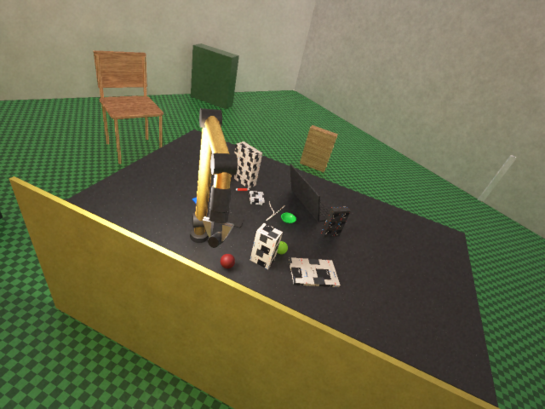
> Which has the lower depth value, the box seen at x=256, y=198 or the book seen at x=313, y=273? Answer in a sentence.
I'd say the book.
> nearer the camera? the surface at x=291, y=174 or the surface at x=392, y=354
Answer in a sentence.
The surface at x=392, y=354 is nearer.
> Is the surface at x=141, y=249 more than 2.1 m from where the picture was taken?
no
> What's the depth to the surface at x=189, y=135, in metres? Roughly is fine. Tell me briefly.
2.2 m from the camera.
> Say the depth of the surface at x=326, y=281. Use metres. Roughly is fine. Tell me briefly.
Close to 1.4 m.
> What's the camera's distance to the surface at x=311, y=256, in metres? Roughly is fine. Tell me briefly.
Roughly 1.5 m from the viewpoint.
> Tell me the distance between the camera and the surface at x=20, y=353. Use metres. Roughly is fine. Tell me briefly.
Depth: 1.5 m.
